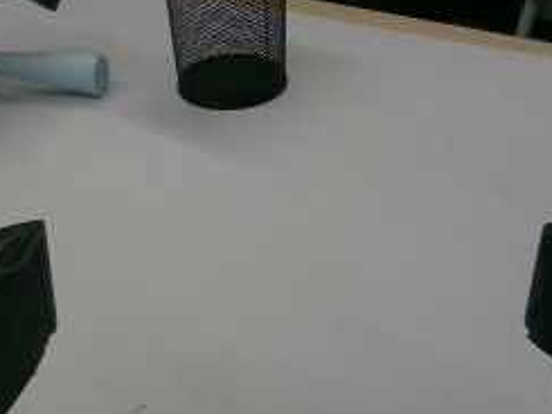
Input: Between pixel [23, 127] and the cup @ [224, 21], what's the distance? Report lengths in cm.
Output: Best guess: 15.8 cm.
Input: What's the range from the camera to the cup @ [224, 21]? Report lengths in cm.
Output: It's about 30.2 cm away.
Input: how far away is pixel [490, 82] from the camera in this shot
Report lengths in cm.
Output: It's about 36.1 cm away.
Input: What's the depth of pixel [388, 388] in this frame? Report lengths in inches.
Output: Approximately 7.2 in.
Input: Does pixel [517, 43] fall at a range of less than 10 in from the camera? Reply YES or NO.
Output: NO.
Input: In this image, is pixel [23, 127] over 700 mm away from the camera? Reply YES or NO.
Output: NO.
